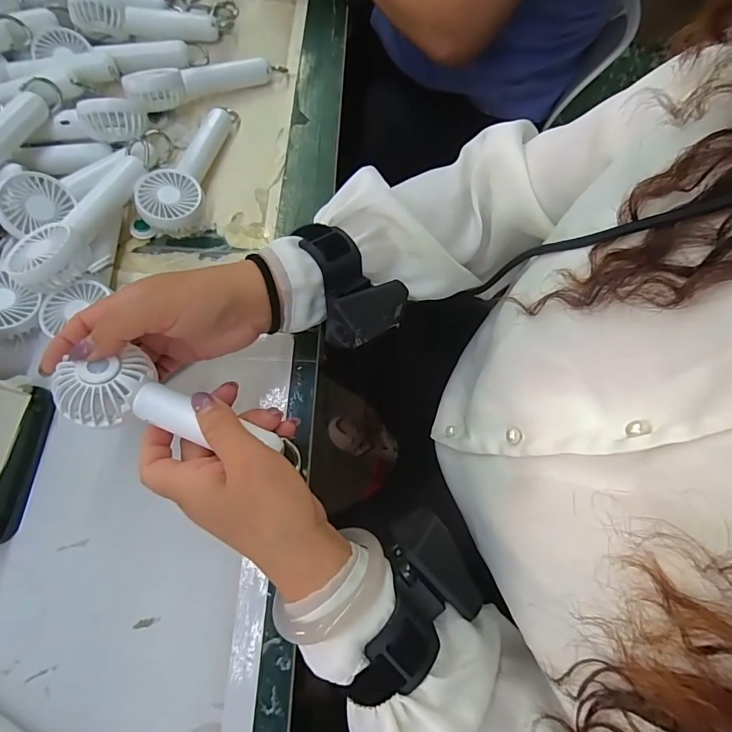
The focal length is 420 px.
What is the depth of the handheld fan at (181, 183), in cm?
40.8
